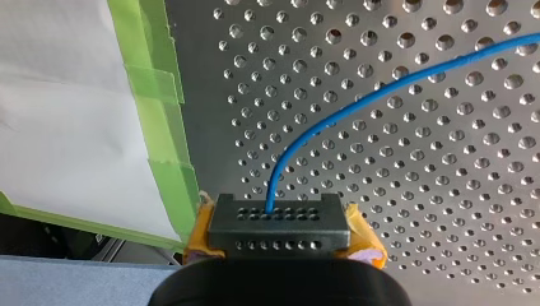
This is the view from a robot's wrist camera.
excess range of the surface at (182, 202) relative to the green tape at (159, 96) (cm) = 8.4
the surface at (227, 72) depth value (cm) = 26.5
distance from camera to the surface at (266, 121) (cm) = 28.1
